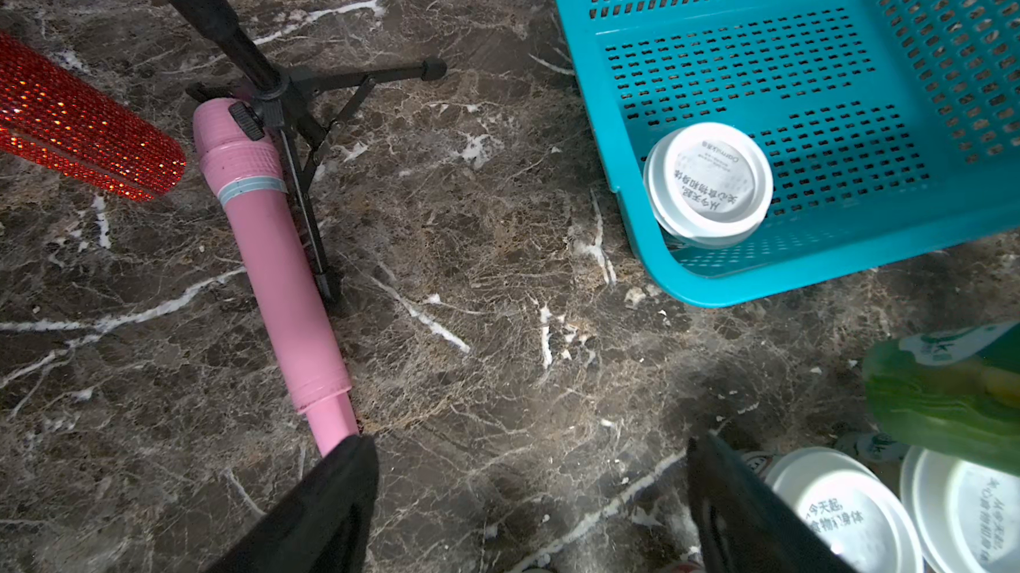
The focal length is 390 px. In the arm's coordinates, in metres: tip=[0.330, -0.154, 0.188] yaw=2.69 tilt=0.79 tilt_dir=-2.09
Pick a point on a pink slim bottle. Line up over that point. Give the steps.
Pink slim bottle: at (274, 255)
Where the gripper would land: (513, 400)
Offset right in the image ≈ -0.151 m
Offset up in the image ≈ 0.081 m
Image right, in the arm's axes = (cos(yaw), sin(yaw)) = (cos(2.69), sin(2.69)) = (-0.900, 0.436)
Image up, in the arm's axes = (-sin(yaw), cos(yaw)) = (-0.436, -0.900)
Move = offset right × image right + offset up × image up = -0.151 × (-0.900, 0.436) + 0.081 × (-0.436, -0.900) = (0.101, -0.139) m
Target = tip + move = (0.330, -0.154) + (0.101, -0.139) = (0.431, -0.293) m
Distance to move = √(0.101² + (-0.139)²) = 0.172 m
Lined up before the move (within 0.02 m)? 0.172 ≥ 0.02, so no
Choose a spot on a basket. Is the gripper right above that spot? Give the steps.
Basket: at (827, 268)
Where the gripper would land: (513, 400)
Offset right in the image ≈ 0.147 m
Offset up in the image ≈ 0.060 m
Image right, in the arm's axes = (cos(yaw), sin(yaw)) = (cos(2.69), sin(2.69)) = (-0.900, 0.436)
Image up, in the arm's axes = (-sin(yaw), cos(yaw)) = (-0.436, -0.900)
Move = offset right × image right + offset up × image up = 0.147 × (-0.900, 0.436) + 0.060 × (-0.436, -0.900) = (-0.158, 0.010) m
Target = tip + move = (0.330, -0.154) + (-0.158, 0.010) = (0.172, -0.144) m
Distance to move = √((-0.158)² + 0.010²) = 0.158 m
Lined up (within 0.02 m)? 0.158 ≥ 0.02, so no
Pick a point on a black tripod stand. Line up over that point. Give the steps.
Black tripod stand: at (288, 94)
Where the gripper would land: (513, 400)
Offset right in the image ≈ -0.133 m
Offset up in the image ≈ 0.158 m
Image right, in the arm's axes = (cos(yaw), sin(yaw)) = (cos(2.69), sin(2.69)) = (-0.900, 0.436)
Image up, in the arm's axes = (-sin(yaw), cos(yaw)) = (-0.436, -0.900)
Move = offset right × image right + offset up × image up = -0.133 × (-0.900, 0.436) + 0.158 × (-0.436, -0.900) = (0.051, -0.200) m
Target = tip + move = (0.330, -0.154) + (0.051, -0.200) = (0.381, -0.354) m
Distance to move = √(0.051² + (-0.200)²) = 0.206 m
Lined up before the move (within 0.02 m)? 0.206 ≥ 0.02, so no
